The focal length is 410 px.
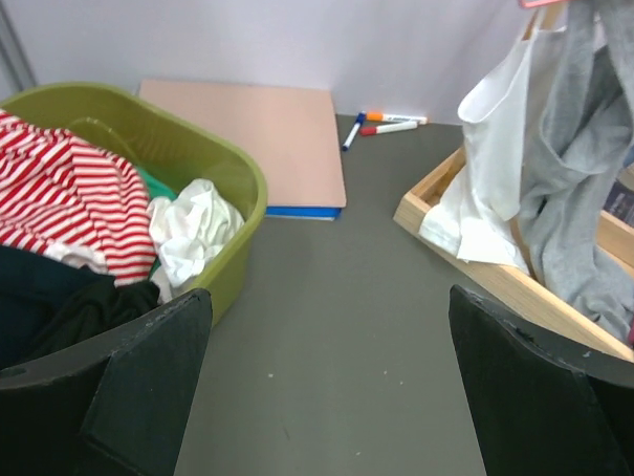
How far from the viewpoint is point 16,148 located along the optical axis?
14.05 inches

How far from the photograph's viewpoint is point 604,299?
1.710 feet

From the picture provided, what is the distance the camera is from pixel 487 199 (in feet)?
1.67

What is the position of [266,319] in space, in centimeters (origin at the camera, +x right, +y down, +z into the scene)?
(-5.9, 9.5, 48.1)

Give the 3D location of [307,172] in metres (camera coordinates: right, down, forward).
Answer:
(-0.014, -0.098, 0.619)

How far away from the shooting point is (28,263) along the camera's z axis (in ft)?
0.99

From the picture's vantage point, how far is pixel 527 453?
88 millimetres

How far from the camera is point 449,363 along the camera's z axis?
19.01 inches

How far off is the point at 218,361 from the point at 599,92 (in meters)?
0.49

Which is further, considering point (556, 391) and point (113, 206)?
point (113, 206)

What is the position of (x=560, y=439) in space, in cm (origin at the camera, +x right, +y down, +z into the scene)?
(4.6, 3.8, 7.5)

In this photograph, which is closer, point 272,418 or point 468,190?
point 272,418

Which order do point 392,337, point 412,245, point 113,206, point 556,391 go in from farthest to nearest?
point 412,245 → point 392,337 → point 113,206 → point 556,391

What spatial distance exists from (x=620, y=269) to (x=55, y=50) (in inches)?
34.78

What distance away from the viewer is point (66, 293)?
0.985ft

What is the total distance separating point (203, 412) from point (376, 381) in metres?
0.19

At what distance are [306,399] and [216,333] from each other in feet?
0.41

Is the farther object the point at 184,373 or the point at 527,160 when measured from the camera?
the point at 527,160

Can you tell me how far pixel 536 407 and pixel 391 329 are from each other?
1.392ft

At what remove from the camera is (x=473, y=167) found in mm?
464

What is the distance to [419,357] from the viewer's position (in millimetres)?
483

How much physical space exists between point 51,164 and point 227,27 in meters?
0.36

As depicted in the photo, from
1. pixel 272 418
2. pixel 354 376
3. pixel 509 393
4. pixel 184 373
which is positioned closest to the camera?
pixel 509 393
